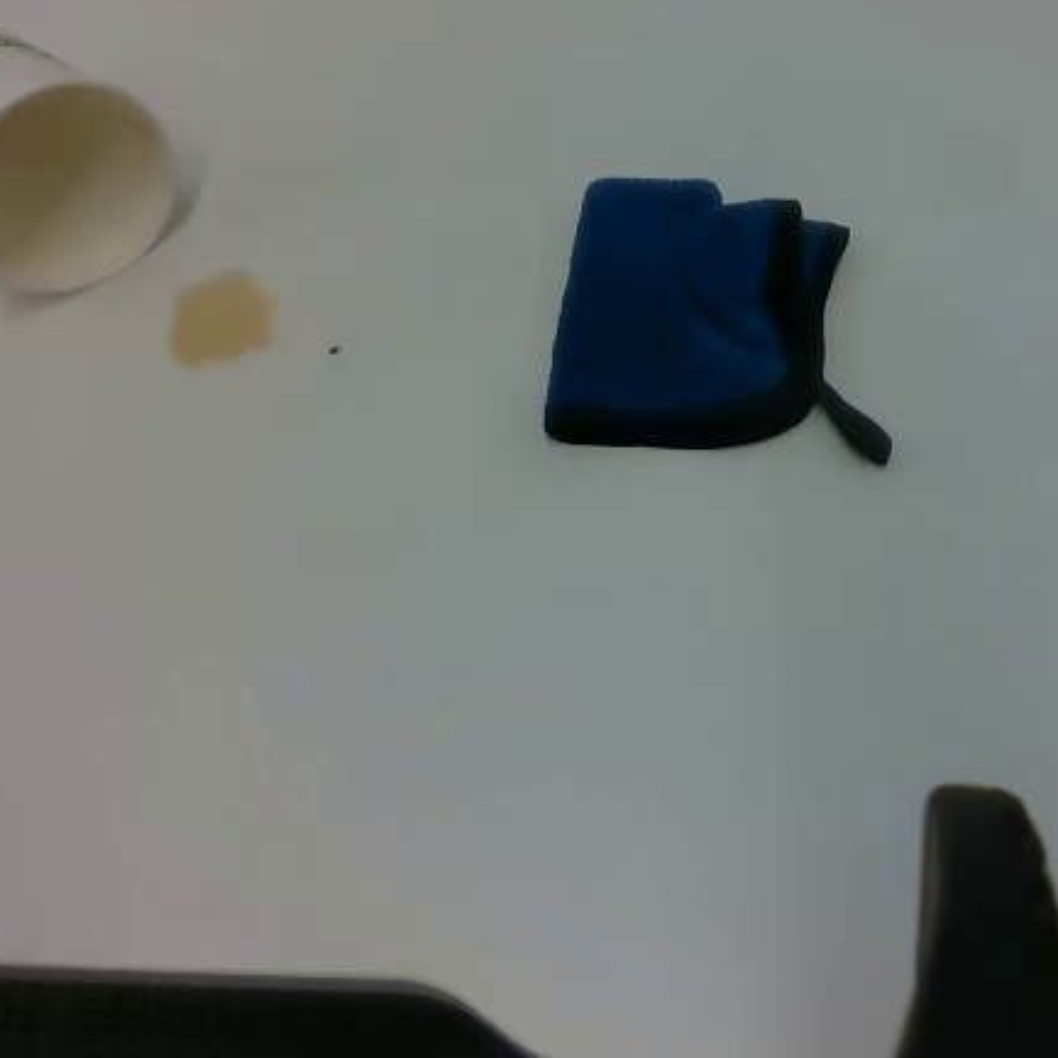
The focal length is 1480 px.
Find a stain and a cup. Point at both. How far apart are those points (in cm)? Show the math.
Stain: pixel (223, 323), depth ≈ 59.9 cm
Cup: pixel (50, 164), depth ≈ 59.9 cm
Gap in the image plane ≈ 9.3 cm
Depth gap = 59.9 - 59.9 = 0.0 cm
Straight-line distance = sqrt(gap in the image plane^2 + depth gap^2) = sqrt(9.3^2 + 0.0^2) = 9.3 cm
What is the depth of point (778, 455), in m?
0.555
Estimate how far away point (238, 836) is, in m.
0.483
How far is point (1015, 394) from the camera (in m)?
0.566
